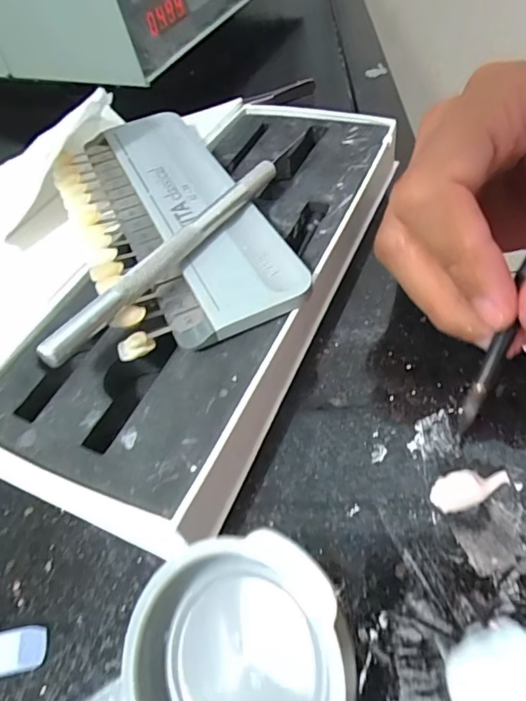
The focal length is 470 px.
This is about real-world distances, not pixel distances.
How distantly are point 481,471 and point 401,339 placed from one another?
0.178ft

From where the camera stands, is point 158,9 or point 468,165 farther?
point 158,9

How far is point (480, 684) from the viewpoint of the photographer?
108 mm

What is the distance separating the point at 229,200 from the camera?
6.97 inches

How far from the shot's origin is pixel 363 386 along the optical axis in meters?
0.163

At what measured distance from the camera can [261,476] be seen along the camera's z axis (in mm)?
146

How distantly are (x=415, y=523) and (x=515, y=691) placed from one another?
0.135 feet

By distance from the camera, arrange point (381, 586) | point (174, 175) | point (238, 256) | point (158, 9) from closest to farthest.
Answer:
point (381, 586), point (238, 256), point (174, 175), point (158, 9)

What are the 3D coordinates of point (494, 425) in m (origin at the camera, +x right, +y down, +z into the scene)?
(0.073, 0.024, 0.148)

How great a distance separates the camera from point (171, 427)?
0.441 feet

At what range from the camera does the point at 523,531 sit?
12.7 cm

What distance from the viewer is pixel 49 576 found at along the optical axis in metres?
0.135

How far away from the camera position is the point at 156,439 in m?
0.133

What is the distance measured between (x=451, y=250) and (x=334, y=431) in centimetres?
6.6

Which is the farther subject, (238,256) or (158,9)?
(158,9)

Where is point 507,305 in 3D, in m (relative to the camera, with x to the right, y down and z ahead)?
(0.068, -0.013, 0.130)

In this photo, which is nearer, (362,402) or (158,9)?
(362,402)

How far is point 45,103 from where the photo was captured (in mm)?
412

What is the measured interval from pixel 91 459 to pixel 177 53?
13.44 inches

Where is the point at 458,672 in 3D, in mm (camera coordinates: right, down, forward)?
(46, 75, 110)

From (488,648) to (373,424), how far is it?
2.55 inches

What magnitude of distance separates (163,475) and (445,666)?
82 millimetres

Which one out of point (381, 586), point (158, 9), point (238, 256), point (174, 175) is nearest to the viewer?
point (381, 586)
